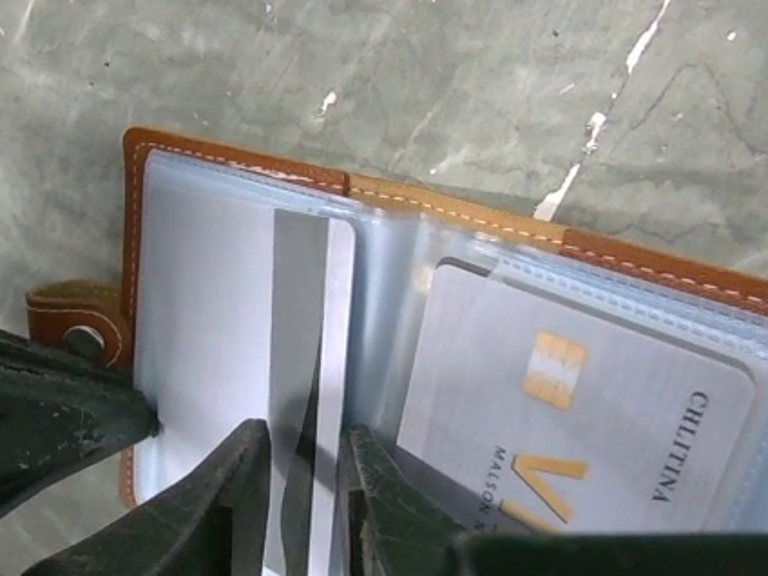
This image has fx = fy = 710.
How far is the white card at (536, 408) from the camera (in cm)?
11.4
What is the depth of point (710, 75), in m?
0.105
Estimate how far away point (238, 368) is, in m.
0.157
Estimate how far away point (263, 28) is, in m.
0.143
